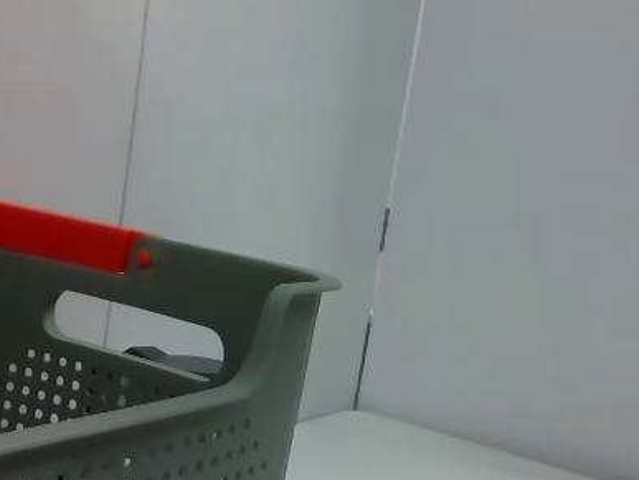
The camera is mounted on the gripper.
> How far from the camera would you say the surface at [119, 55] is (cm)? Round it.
64
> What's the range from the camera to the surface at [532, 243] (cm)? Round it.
94
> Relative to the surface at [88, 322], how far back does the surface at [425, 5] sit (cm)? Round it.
33
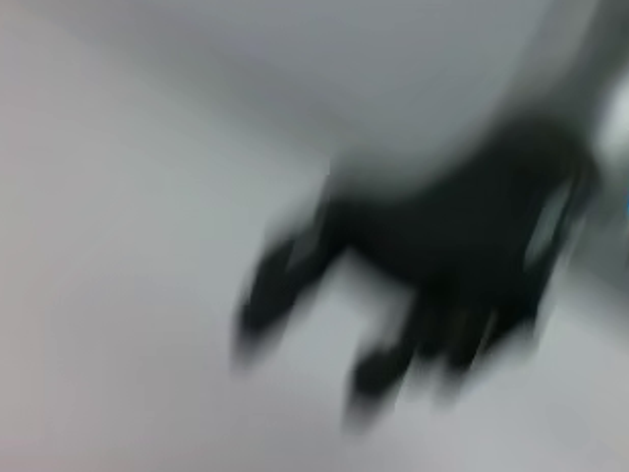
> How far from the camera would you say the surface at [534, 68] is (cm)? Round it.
83
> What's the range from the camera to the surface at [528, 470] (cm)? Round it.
60
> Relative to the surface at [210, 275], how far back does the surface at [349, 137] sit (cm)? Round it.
17
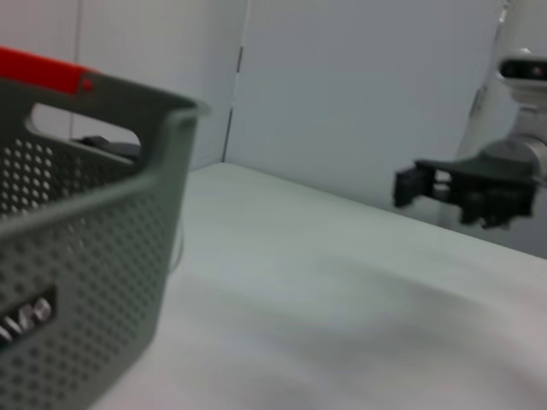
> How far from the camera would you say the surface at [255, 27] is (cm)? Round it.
89
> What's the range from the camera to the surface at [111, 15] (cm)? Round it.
59
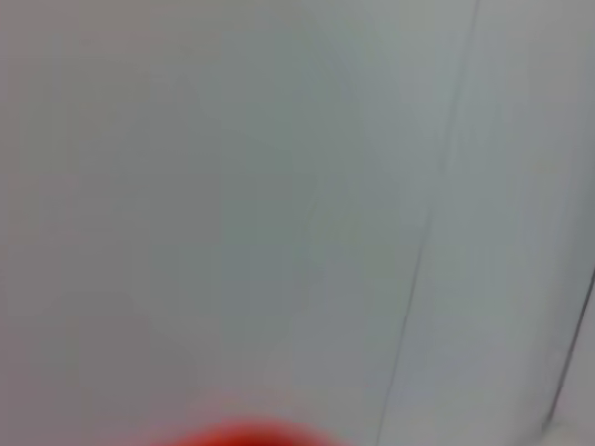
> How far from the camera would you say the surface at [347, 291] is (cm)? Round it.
40
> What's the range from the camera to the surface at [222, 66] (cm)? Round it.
28
